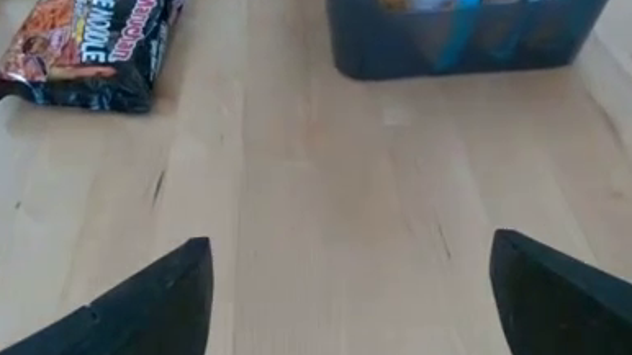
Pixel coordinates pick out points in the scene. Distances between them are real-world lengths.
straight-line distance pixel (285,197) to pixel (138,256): 8.9cm
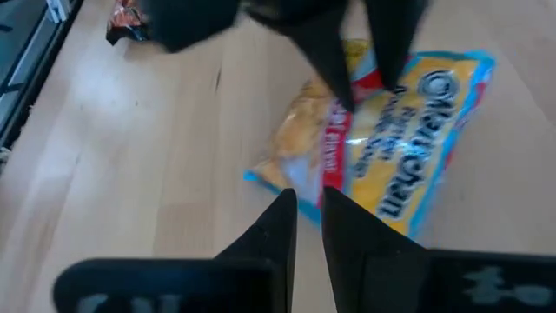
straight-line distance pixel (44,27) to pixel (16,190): 27.1cm
